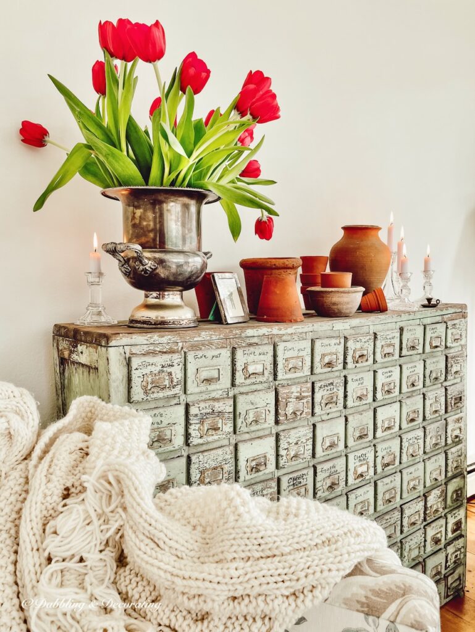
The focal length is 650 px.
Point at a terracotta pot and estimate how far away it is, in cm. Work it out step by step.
Position in the image: (362, 256)
Edge pixels: (344, 226), (378, 287)
Span in pixels = sqrt((378 - 344)^2 + (287 - 226)^2) = 70 px
True span: about 16.8 cm
Distance = focal length * true span / span in pixels = 650 * 16.8 / 70 = 156.0 cm
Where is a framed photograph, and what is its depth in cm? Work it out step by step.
Position in the image: (230, 297)
Edge pixels: (220, 272), (238, 321)
Span in pixels = sqrt((238 - 220)^2 + (321 - 272)^2) = 52 px
True span: about 10.4 cm
Distance = focal length * true span / span in pixels = 650 * 10.4 / 52 = 130.0 cm
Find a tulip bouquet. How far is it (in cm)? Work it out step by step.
Position in the image: (165, 131)
Edge pixels: (50, 78), (273, 182)
Span in pixels = sqrt((273 - 50)^2 + (182 - 78)^2) = 246 px
True span: about 43.9 cm
Distance = focal length * true span / span in pixels = 650 * 43.9 / 246 = 116.0 cm
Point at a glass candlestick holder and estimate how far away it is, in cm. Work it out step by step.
Position in the image: (96, 303)
Edge pixels: (94, 272), (96, 324)
Span in pixels = sqrt((96 - 94)^2 + (324 - 272)^2) = 52 px
True span: about 9.9 cm
Distance = focal length * true span / span in pixels = 650 * 9.9 / 52 = 123.8 cm
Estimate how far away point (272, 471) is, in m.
1.256
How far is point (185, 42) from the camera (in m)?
1.449
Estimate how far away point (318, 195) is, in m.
1.736
